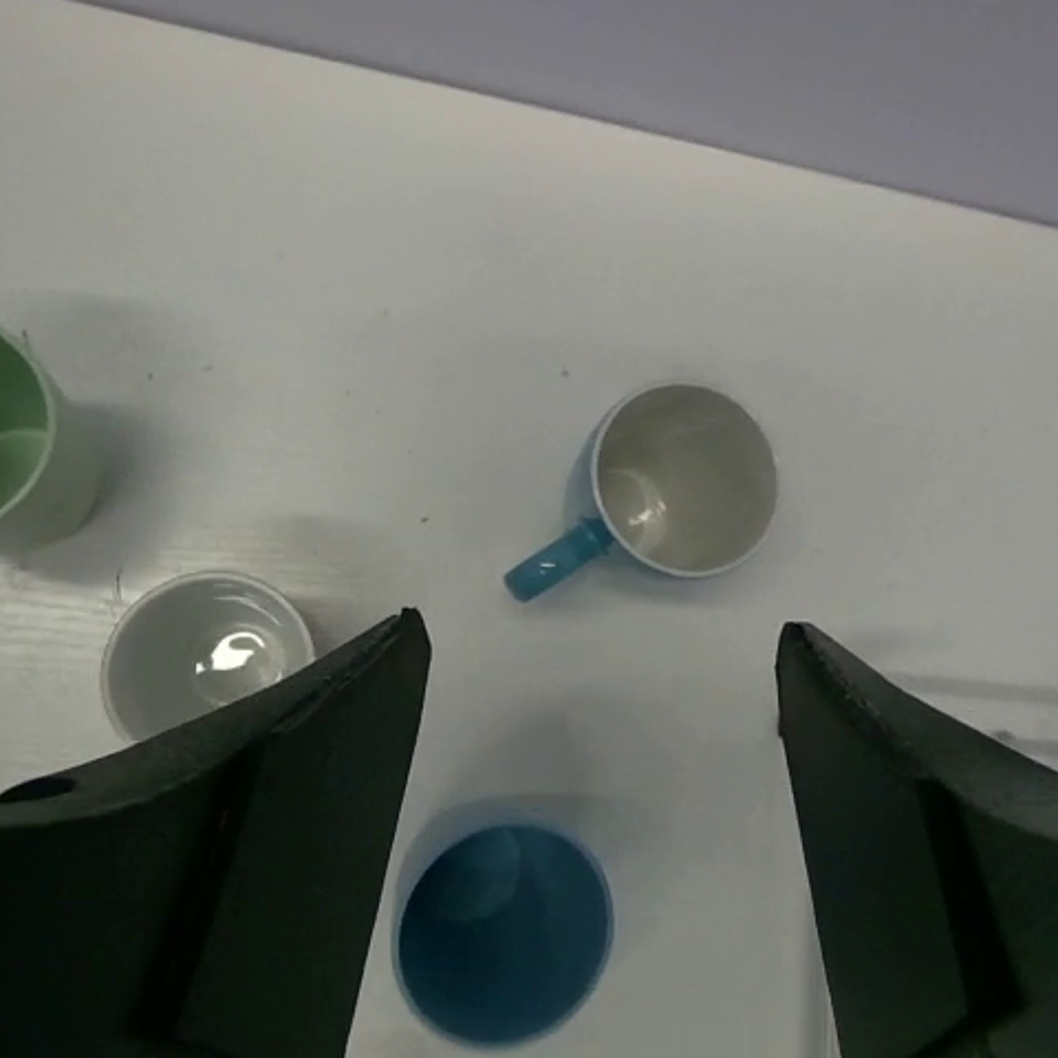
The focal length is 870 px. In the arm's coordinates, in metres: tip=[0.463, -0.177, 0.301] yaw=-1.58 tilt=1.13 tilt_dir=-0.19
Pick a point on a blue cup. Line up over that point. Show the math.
Blue cup: pixel (508, 915)
Where the gripper would land: (415, 687)
Gap right in the image ≈ 0.045 m
Gap up in the image ≈ -0.101 m
Image right, in the arm's axes = (cos(yaw), sin(yaw)) = (cos(-1.58), sin(-1.58)) = (-0.009, -1.000)
Image up, in the arm's axes = (-sin(yaw), cos(yaw)) = (1.000, -0.009)
Move = gap right × image right + gap up × image up = 0.045 × (-0.009, -1.000) + (-0.101) × (1.000, -0.009) = (-0.101, -0.044) m
New position = tip + move = (0.463, -0.177) + (-0.101, -0.044) = (0.362, -0.221) m
Length of the move = √((-0.101)² + (-0.044)²) = 0.110 m
Lined up before moving (within 0.02 m)? 0.110 ≥ 0.02, so no
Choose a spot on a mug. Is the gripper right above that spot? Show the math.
Mug: pixel (677, 483)
Where the gripper would land: (415, 687)
Gap right in the image ≈ 0.114 m
Gap up in the image ≈ 0.099 m
Image right, in the arm's axes = (cos(yaw), sin(yaw)) = (cos(-1.58), sin(-1.58)) = (-0.009, -1.000)
Image up, in the arm's axes = (-sin(yaw), cos(yaw)) = (1.000, -0.009)
Move = gap right × image right + gap up × image up = 0.114 × (-0.009, -1.000) + 0.099 × (1.000, -0.009) = (0.098, -0.115) m
New position = tip + move = (0.463, -0.177) + (0.098, -0.115) = (0.561, -0.292) m
Length of the move = √(0.098² + (-0.115)²) = 0.151 m
Lined up (within 0.02 m)? 0.151 ≥ 0.02, so no
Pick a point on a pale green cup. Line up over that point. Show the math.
Pale green cup: pixel (12, 452)
Where the gripper would land: (415, 687)
Gap right in the image ≈ -0.173 m
Gap up in the image ≈ 0.092 m
Image right, in the arm's axes = (cos(yaw), sin(yaw)) = (cos(-1.58), sin(-1.58)) = (-0.009, -1.000)
Image up, in the arm's axes = (-sin(yaw), cos(yaw)) = (1.000, -0.009)
Move = gap right × image right + gap up × image up = -0.173 × (-0.009, -1.000) + 0.092 × (1.000, -0.009) = (0.094, 0.172) m
New position = tip + move = (0.463, -0.177) + (0.094, 0.172) = (0.557, -0.005) m
Length of the move = √(0.094² + 0.172²) = 0.196 m
Lined up before moving (within 0.02 m)? 0.196 ≥ 0.02, so no
